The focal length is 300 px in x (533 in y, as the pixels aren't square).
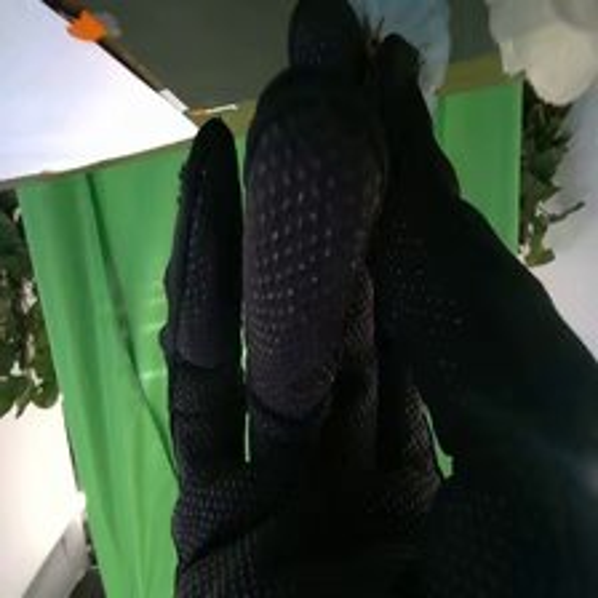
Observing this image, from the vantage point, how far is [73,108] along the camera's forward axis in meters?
0.174

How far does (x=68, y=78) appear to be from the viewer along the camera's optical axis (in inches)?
5.66

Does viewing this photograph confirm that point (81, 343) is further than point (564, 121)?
No

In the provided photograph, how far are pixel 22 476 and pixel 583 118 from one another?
15.944 ft

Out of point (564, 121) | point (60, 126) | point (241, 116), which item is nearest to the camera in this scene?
point (60, 126)

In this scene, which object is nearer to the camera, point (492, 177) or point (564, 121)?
point (492, 177)

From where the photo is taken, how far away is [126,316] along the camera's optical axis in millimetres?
1231

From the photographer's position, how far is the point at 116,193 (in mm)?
1189

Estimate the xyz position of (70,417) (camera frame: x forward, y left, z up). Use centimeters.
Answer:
(119.2, 92.3, -27.1)

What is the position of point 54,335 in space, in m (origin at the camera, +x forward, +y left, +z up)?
(1.162, 0.962, -0.083)

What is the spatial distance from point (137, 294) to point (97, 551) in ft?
2.083

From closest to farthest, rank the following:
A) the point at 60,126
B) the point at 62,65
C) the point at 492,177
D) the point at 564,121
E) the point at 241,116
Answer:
1. the point at 62,65
2. the point at 60,126
3. the point at 241,116
4. the point at 492,177
5. the point at 564,121

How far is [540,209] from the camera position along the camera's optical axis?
2.603 meters

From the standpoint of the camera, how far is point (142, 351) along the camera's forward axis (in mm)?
1248

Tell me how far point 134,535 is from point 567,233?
328.8 cm

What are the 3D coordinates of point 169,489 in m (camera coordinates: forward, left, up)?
(1.344, 0.594, -0.486)

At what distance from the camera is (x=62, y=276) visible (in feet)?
3.732

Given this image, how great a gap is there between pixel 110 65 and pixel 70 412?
1.376 metres

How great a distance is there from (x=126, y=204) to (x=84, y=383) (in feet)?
1.433

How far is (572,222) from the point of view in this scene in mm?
2458

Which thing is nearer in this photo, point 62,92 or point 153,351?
point 62,92

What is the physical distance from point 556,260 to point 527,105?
0.809 meters

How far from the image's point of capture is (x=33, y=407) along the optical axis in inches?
104.10
